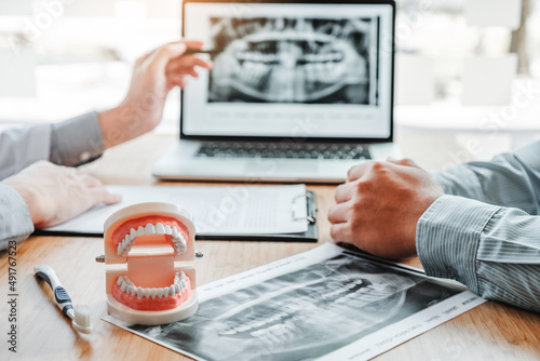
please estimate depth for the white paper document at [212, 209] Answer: 113.3 centimeters.
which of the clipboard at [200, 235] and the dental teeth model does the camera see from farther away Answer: The clipboard.
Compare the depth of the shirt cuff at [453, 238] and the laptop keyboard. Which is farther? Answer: The laptop keyboard.
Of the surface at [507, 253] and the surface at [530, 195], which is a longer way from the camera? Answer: The surface at [530, 195].
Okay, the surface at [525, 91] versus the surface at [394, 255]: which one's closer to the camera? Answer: The surface at [394, 255].
